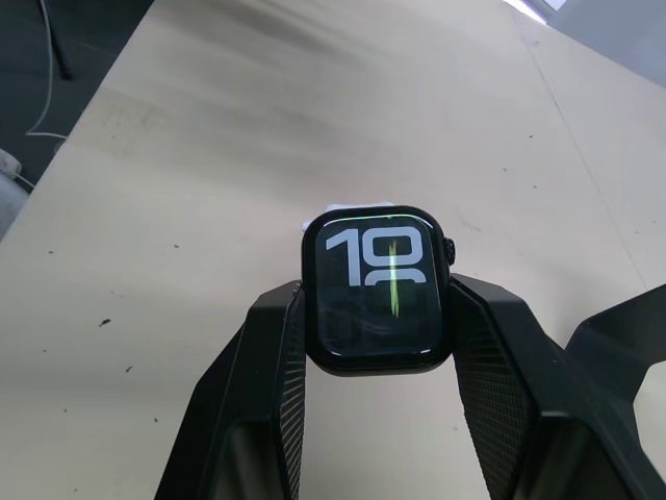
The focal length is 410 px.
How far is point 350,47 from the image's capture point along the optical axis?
33.0cm

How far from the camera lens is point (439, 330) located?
0.296 ft

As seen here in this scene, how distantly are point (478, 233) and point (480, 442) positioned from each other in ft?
0.65

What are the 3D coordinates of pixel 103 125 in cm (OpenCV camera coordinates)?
(-11.0, -5.8, 19.5)

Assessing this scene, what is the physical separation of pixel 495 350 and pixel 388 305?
0.03m

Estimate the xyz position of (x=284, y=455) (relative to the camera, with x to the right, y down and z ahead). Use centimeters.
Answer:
(-0.7, 3.2, 6.1)

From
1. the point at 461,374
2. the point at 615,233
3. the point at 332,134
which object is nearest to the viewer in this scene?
the point at 461,374

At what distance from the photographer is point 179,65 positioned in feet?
0.78

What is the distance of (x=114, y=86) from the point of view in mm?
211

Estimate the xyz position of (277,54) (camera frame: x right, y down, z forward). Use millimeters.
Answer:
(-38, -133, 283)

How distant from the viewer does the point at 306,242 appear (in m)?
0.10

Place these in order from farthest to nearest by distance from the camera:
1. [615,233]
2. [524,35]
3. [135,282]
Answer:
1. [524,35]
2. [615,233]
3. [135,282]

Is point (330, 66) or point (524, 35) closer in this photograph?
point (330, 66)

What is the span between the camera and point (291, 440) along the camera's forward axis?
66 millimetres

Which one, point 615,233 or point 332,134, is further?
point 615,233

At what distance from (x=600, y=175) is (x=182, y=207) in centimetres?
39.2

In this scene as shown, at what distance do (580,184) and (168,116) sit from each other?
343 mm

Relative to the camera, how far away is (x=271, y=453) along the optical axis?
0.06m

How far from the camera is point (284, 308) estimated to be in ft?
0.26

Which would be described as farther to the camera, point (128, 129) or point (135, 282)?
point (128, 129)

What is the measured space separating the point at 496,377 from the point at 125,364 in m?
0.12

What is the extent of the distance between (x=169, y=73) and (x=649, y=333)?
0.985 ft

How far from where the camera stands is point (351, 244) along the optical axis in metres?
0.10
